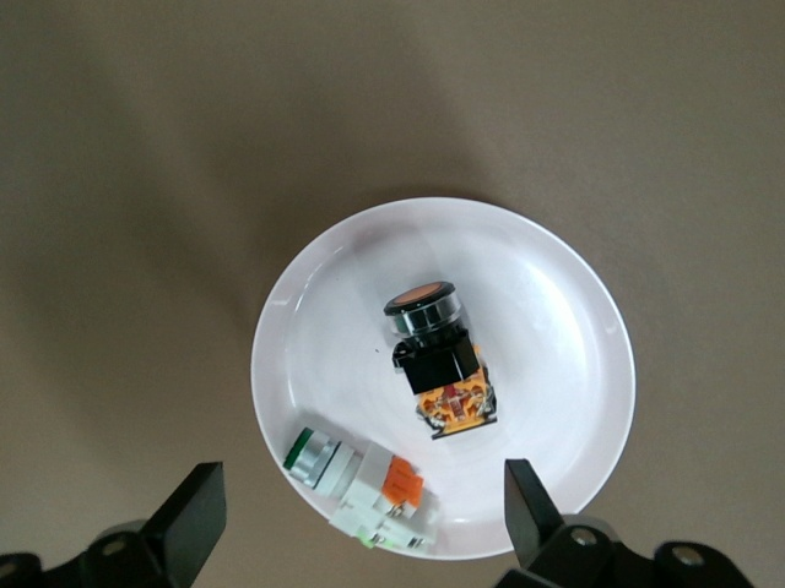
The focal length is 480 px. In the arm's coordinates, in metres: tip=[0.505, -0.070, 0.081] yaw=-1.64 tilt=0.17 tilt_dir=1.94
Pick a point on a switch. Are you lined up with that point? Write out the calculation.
Switch: at (436, 355)
Where the gripper would land: (397, 380)
Error right in the image ≈ 0.021 m
Error up in the image ≈ 0.023 m
Image right, in the arm's axes = (cos(yaw), sin(yaw)) = (cos(-1.64), sin(-1.64)) = (-0.069, -0.998)
Image up, in the arm's axes = (-sin(yaw), cos(yaw)) = (0.998, -0.069)
Move = error right × image right + error up × image up = 0.021 × (-0.069, -0.998) + 0.023 × (0.998, -0.069) = (0.022, -0.023) m
Goal = tip + move = (0.505, -0.070) + (0.022, -0.023) = (0.527, -0.093) m
Length of the move = √(0.022² + (-0.023)²) = 0.032 m
Lined up (within 0.02 m)? 0.032 ≥ 0.02, so no
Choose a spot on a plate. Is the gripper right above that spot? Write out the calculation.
Plate: at (552, 308)
Where the gripper would land: (397, 380)
Error right in the image ≈ 0.075 m
Error up in the image ≈ 0.039 m
Image right, in the arm's axes = (cos(yaw), sin(yaw)) = (cos(-1.64), sin(-1.64)) = (-0.069, -0.998)
Image up, in the arm's axes = (-sin(yaw), cos(yaw)) = (0.998, -0.069)
Move = error right × image right + error up × image up = 0.075 × (-0.069, -0.998) + 0.039 × (0.998, -0.069) = (0.034, -0.078) m
Goal = tip + move = (0.505, -0.070) + (0.034, -0.078) = (0.539, -0.148) m
Length of the move = √(0.034² + (-0.078)²) = 0.085 m
Lined up (within 0.02 m)? 0.085 ≥ 0.02, so no
